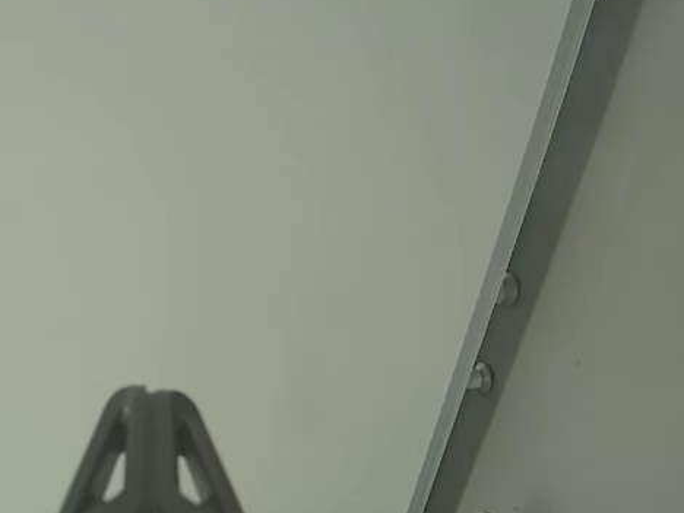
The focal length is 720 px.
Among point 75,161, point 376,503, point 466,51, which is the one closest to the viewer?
point 75,161

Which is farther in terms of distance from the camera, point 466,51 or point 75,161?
point 466,51

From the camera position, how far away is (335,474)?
0.82 metres

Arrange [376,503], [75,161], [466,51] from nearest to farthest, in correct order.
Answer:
1. [75,161]
2. [466,51]
3. [376,503]

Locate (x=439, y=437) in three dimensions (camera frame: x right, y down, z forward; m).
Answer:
(0.107, 0.204, 0.842)

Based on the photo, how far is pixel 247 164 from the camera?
0.63 metres

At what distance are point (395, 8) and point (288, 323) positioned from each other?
0.29 metres

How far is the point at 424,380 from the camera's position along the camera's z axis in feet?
2.61

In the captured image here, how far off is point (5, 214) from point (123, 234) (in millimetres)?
105

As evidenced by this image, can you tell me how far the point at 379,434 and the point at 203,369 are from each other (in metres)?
0.22

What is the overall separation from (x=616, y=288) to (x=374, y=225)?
0.21 m

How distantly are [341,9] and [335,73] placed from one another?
0.158ft

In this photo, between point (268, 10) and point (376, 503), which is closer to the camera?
point (268, 10)

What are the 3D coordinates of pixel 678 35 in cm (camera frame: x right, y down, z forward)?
(25.2, -16.8, 66.9)

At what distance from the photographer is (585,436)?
29.32 inches

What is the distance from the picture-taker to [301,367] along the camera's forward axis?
2.431ft

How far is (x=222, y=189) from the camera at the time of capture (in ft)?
2.07

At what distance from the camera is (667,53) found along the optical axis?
0.68 m

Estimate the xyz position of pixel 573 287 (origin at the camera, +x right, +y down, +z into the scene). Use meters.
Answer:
(0.213, 0.033, 0.771)

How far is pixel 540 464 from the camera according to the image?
0.80 m

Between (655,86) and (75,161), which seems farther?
(655,86)

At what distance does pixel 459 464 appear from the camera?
934 millimetres

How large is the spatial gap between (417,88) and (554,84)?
4.70 inches
